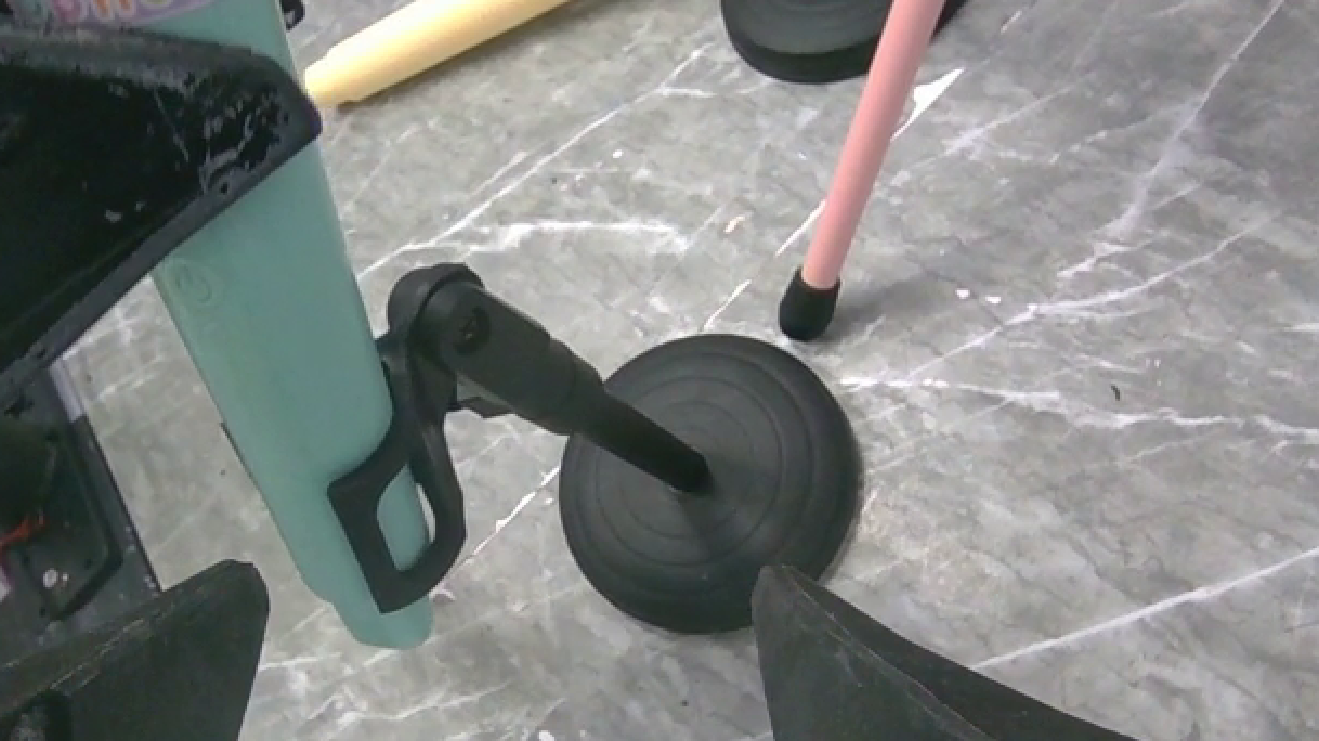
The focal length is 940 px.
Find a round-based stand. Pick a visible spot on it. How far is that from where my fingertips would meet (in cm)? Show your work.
Where the fingertips would meet: pixel (502, 586), depth ≈ 14.9 cm
Round-based stand: pixel (672, 549), depth ≈ 35.1 cm
Ahead = object depth − fingertip depth = 35.1 − 14.9 = 20.2 cm
Right of the fingertips ≈ 5.5 cm
Down from the fingertips ≈ 1.1 cm
Total distance = √(ahead² + right² + down²) = √(20.2² + 5.5² + 1.1²) = 21.0 cm
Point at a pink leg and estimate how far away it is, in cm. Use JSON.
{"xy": [921, 22], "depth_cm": 26.4}
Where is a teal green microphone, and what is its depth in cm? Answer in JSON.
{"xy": [256, 282], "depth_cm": 15.0}
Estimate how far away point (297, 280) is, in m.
0.15
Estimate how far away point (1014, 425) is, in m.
0.32
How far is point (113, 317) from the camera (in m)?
0.59
